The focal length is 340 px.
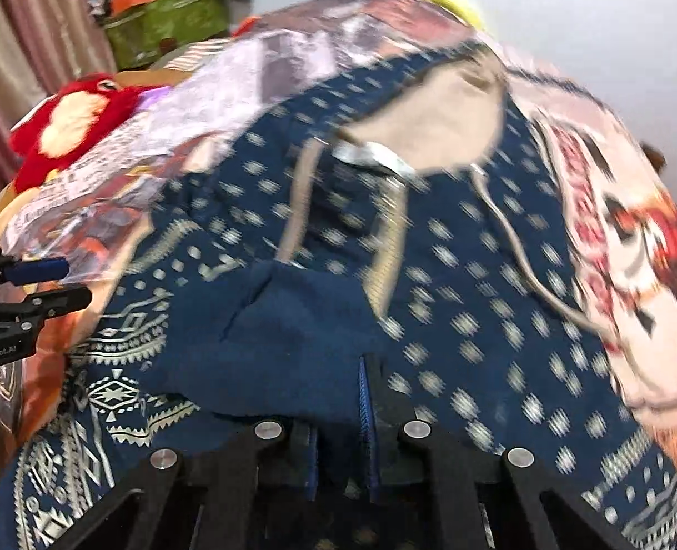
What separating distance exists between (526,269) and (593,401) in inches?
3.43

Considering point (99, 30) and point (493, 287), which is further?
point (99, 30)

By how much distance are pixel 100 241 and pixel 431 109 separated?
34.4 centimetres

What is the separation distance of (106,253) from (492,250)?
1.147ft

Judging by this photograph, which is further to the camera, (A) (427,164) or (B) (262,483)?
(A) (427,164)

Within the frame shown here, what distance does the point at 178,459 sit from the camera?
6.3 cm

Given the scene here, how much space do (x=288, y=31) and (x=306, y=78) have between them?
5.87 inches

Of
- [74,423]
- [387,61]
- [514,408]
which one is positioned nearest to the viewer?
[514,408]

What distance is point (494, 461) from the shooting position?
6.6 cm

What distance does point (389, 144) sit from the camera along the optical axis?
0.24 meters

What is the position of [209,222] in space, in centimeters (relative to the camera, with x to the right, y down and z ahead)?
(-10.1, -4.1, 25.3)

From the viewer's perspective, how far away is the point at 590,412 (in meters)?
0.14

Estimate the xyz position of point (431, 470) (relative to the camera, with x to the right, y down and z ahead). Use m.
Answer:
(0.020, 0.042, 0.062)

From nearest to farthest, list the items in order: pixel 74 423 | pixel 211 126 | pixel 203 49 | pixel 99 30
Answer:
1. pixel 74 423
2. pixel 211 126
3. pixel 203 49
4. pixel 99 30

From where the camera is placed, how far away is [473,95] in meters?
0.29

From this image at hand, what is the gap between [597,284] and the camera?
0.23m

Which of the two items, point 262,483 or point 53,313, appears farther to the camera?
point 53,313

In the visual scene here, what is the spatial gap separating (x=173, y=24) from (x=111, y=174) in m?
1.24

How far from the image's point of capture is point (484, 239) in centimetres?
20.0

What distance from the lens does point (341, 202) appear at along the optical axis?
22.2 centimetres

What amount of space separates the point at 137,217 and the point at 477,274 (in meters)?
0.32

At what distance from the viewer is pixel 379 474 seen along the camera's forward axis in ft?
0.22

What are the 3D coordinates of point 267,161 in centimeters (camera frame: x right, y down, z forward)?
(-5.4, -8.7, 24.9)
